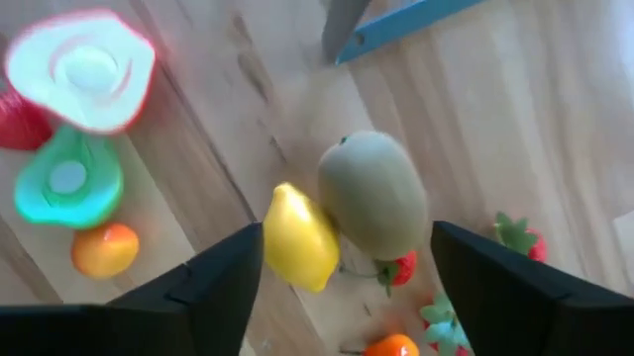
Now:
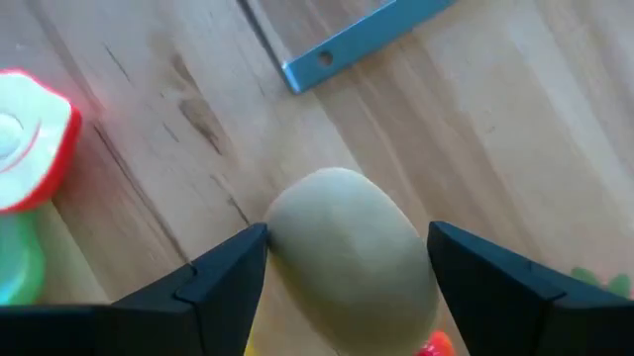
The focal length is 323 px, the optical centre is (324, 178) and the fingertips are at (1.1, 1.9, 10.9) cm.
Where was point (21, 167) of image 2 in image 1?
[117, 99]
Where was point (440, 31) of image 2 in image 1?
[449, 29]
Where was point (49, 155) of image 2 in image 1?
[140, 93]
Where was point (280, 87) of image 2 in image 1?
[321, 57]
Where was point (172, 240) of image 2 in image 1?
[224, 168]
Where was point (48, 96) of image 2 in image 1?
[137, 41]
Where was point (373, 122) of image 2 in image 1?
[387, 94]
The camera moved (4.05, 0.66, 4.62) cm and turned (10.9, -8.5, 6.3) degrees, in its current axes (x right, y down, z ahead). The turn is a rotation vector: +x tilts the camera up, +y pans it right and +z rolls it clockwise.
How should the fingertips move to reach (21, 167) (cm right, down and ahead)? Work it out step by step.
In image 1: (117, 99)
Lens distortion: small
Without the rotation = (117, 99) rotated by (-10.9, 8.5, -6.3) degrees = (179, 184)
Shift in x = 179 - 21 = 158 px
Pixels from centre = 179 - 324 = -145 px
Depth = (focal length · move right - pixels from centre · move ahead) / shift = (323 · 4.05 - (-145) · 4.62) / 158 = (1308.15 - (-669.9)) / 158 = 1978.05 / 158 = 12.5 cm
Right of the camera ≈ -11.9 cm
Down from the camera ≈ -0.4 cm
From the fingertips = (right, down, depth) - fingertips = (-11.9, -0.4, 12.5) - (1.1, 1.9, 10.9) = (-13.0, -2.3, 1.6) cm
Would the fingertips close on that exact spot? no
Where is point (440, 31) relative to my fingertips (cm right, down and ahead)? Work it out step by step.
In image 1: (449, 29)
Lens distortion: small
Without the rotation = (449, 29) rotated by (-10.9, 8.5, -6.3) degrees = (482, 76)
Shift in y = 76 - 31 = 45 px
Pixels from centre = 76 - 178 = -102 px
Depth = (focal length · move down - pixels from centre · move ahead) / shift = (323 · 0.66 - (-102) · 4.62) / 45 = (213.18 - (-471.24)) / 45 = 684.42 / 45 = 15.2 cm
Right of the camera = (x - centre x) · depth / focal length = (440 - 324) · 15.2 / 323 = 5.5 cm
Down from the camera = (y - centre y) · depth / focal length = (31 - 178) · 15.2 / 323 = -6.9 cm
From the fingertips = (right, down, depth) - fingertips = (5.5, -6.9, 15.2) - (1.1, 1.9, 10.9) = (4.4, -8.8, 4.3) cm
Would the fingertips close on that exact spot? no
